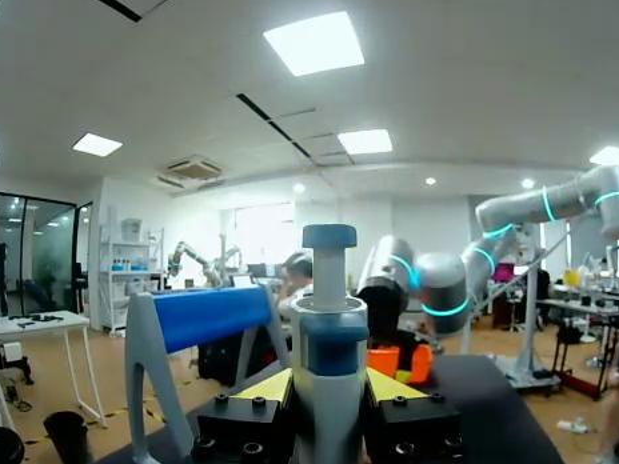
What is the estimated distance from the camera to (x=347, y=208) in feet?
18.757

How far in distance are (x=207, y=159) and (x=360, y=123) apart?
88.29 inches

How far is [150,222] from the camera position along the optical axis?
15.563 feet

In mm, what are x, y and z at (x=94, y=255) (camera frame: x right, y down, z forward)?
(-3596, 257, 3710)

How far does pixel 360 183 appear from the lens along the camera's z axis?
16.073 ft

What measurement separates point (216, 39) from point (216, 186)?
3530mm

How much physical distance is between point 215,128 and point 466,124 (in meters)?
2.855

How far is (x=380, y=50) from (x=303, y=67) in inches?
23.94

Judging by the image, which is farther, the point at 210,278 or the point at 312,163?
the point at 312,163

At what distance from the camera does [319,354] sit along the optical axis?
0.279 ft

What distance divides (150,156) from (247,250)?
3.209 meters

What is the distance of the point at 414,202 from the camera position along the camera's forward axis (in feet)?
17.608

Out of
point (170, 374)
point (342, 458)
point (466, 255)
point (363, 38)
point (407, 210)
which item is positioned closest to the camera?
point (342, 458)

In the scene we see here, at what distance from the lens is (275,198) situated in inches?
227.88

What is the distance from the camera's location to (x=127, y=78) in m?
1.809

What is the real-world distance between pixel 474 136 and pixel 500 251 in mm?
2998

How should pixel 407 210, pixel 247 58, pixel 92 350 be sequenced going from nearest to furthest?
pixel 247 58 → pixel 92 350 → pixel 407 210

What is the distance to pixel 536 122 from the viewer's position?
7.337 feet

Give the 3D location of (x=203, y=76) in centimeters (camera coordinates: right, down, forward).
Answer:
(-91.6, -135.6, 205.5)

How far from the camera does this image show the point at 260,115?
278.6 cm

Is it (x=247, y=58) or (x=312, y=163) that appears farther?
(x=312, y=163)

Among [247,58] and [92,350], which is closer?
[247,58]

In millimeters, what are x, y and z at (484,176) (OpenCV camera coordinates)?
(2846, -995, 3970)
